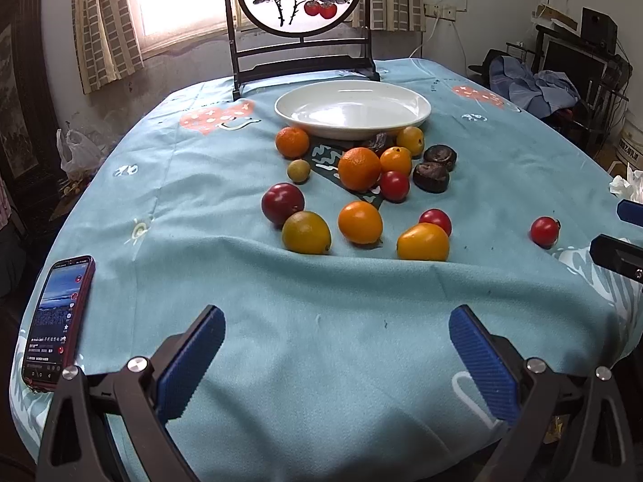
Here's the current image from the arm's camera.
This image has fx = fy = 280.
1. Would you say the orange-yellow fruit at [359, 221] or the white oval plate at [334, 109] is farther from the camera?
My answer is the white oval plate.
2. Width of the orange-yellow fruit at [359, 221] please. Round it.
Just about 4 cm.
3. Report the point-to-point distance between the yellow fruit at [425, 241] and the orange-yellow fruit at [359, 221]. Round it.
~6 cm
4. What's the range from the camera to the yellow fruit at [425, 241]? Round it.
I'd estimate 20 cm.
